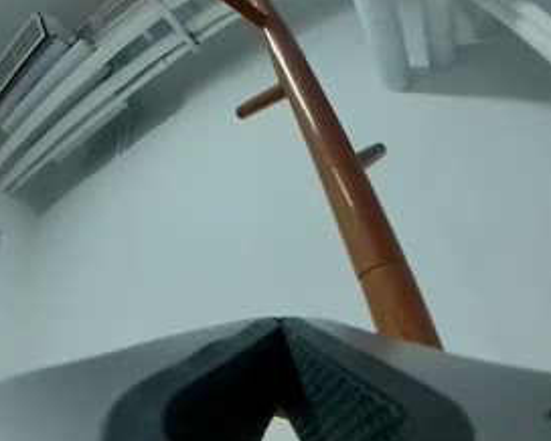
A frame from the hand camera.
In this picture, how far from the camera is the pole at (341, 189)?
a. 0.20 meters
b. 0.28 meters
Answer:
a
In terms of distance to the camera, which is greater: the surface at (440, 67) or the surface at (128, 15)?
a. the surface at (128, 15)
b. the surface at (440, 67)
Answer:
a
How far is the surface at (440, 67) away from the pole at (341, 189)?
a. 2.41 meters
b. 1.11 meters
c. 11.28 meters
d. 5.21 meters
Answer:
b
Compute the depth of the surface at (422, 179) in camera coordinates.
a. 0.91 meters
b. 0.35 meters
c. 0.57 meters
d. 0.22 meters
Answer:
a
